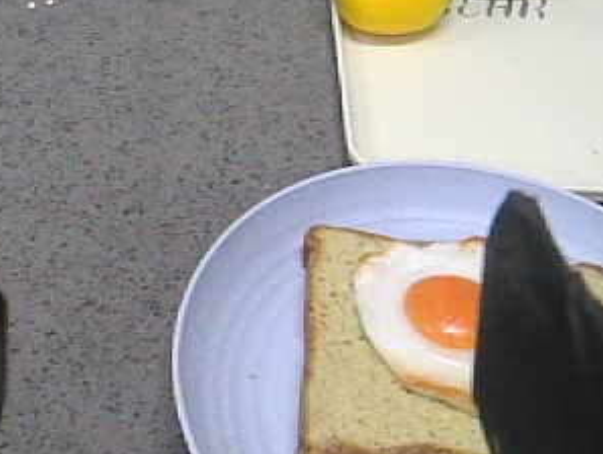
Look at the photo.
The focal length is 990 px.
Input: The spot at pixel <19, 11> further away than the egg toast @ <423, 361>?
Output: Yes.
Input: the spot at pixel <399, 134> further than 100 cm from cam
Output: No.
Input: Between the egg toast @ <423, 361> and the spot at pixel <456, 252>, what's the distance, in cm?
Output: Roughly 6.3 cm.
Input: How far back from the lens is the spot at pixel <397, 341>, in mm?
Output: Roughly 385 mm.
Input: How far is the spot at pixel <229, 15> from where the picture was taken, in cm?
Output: Roughly 61.2 cm.
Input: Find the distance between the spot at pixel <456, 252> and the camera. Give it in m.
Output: Roughly 0.424 m.
